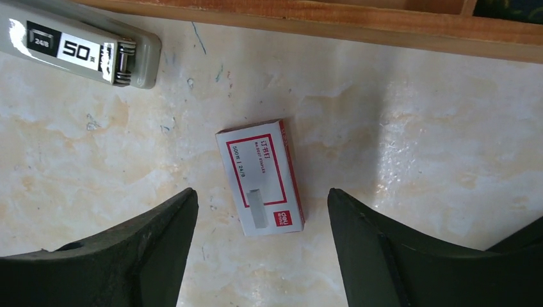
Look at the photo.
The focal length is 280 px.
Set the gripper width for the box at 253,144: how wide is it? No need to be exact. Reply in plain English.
I'd estimate 4 cm.
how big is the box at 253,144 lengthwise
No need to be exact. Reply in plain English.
It's 7 cm long.
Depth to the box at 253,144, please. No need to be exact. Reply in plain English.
Its depth is about 16 cm.
